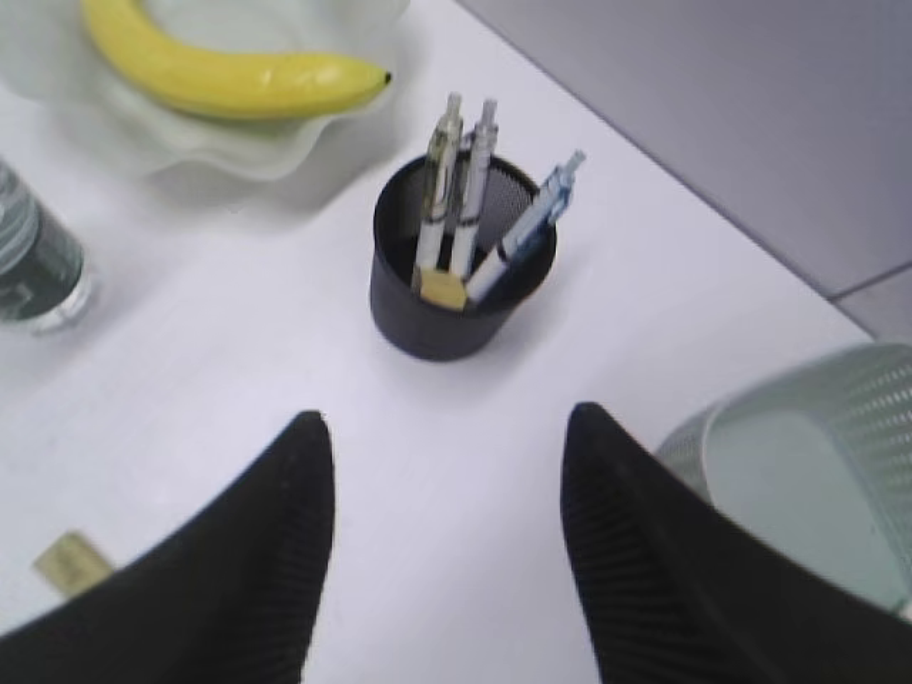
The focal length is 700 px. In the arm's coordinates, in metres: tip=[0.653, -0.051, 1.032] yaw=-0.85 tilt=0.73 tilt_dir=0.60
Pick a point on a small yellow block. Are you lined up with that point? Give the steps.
Small yellow block: pixel (443, 289)
Spot straight below the gripper: (391, 508)
Offset right in the image ~ 0.022 m
Offset up in the image ~ 0.102 m
Image right, in the arm's axes = (cos(yaw), sin(yaw)) = (cos(-0.85), sin(-0.85)) = (0.660, -0.751)
Image up, in the arm's axes = (-sin(yaw), cos(yaw)) = (0.751, 0.660)
Move = offset right * image right + offset up * image up = 0.022 * (0.660, -0.751) + 0.102 * (0.751, 0.660) = (0.091, 0.051) m
New position = tip + move = (0.653, -0.051) + (0.091, 0.051) = (0.744, 0.000) m
Length of the move = sqrt(0.091**2 + 0.051**2) = 0.104 m
Lined up (within 0.02 m)? 0.104 >= 0.02, so no
